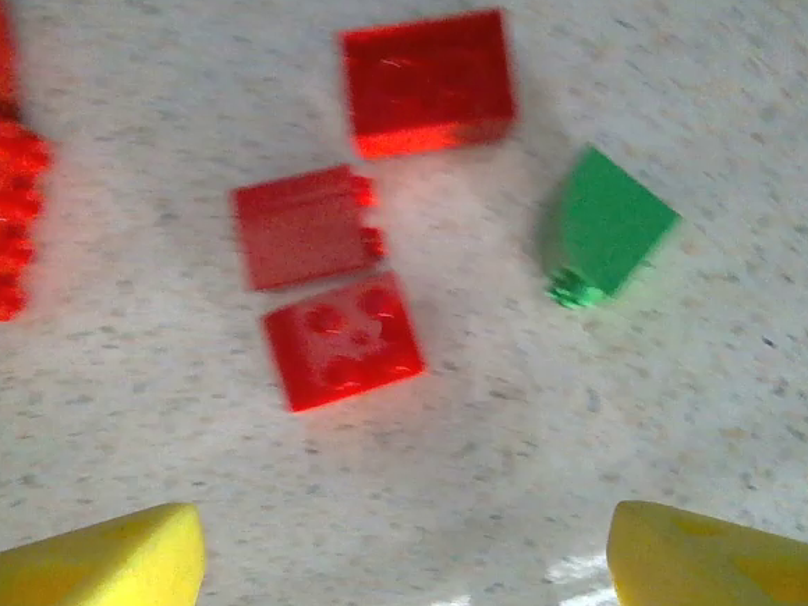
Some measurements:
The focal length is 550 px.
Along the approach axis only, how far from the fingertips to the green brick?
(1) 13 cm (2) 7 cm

2

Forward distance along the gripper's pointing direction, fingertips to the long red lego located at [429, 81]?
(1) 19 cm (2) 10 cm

2

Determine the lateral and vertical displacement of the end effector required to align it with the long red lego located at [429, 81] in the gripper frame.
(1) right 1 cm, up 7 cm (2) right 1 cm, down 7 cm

1

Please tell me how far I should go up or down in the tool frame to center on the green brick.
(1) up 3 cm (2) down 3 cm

1

